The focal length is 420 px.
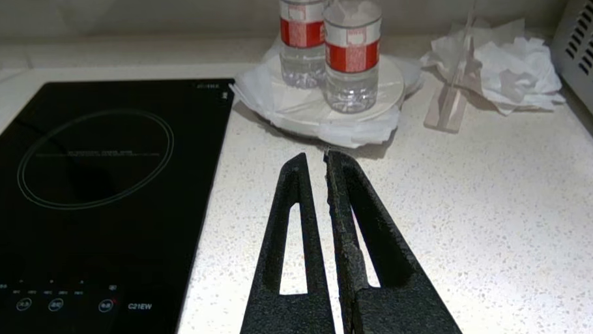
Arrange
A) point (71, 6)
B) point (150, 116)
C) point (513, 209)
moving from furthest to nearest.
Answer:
point (71, 6) > point (150, 116) > point (513, 209)

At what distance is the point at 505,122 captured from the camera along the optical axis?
554mm

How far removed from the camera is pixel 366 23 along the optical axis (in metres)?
0.449

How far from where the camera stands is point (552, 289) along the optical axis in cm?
37.6

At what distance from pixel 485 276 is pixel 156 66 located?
0.564m

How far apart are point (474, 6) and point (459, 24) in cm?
3.1

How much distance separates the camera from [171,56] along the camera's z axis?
0.680 meters

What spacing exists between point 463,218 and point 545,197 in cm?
10.0

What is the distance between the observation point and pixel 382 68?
1.912 feet

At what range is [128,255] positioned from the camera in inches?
16.10

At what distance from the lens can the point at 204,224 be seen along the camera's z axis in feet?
1.443

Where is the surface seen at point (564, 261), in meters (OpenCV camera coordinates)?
(0.254, 0.089, 0.397)

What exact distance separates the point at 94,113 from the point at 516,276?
1.837 feet

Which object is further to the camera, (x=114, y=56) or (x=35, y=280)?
(x=114, y=56)

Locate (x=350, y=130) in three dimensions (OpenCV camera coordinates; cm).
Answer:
(6.0, -4.1, 48.2)

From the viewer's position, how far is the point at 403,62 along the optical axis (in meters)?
0.600

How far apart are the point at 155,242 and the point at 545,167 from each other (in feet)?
1.461

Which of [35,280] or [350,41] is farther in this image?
[350,41]

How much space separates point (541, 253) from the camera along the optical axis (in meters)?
0.404

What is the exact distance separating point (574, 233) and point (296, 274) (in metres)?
0.283

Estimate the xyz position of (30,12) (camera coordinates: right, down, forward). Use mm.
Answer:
(-423, -245, 657)

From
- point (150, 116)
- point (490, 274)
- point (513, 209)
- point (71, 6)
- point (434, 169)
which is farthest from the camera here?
point (71, 6)
